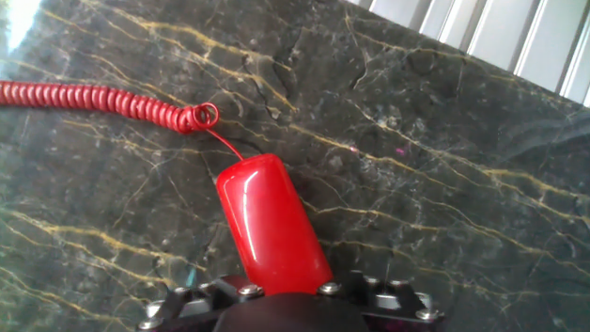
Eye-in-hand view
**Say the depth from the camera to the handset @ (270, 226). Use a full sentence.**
Along the camera's viewing axis, the handset @ (270, 226) is 0.215 m out.

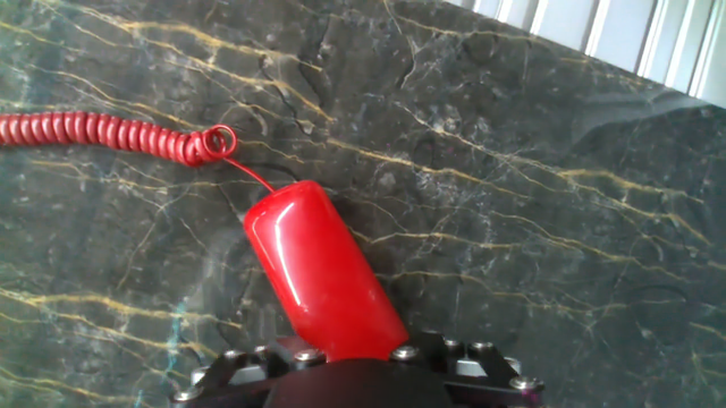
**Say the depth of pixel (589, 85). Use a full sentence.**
Along the camera's viewing axis, pixel (589, 85) is 0.316 m out.

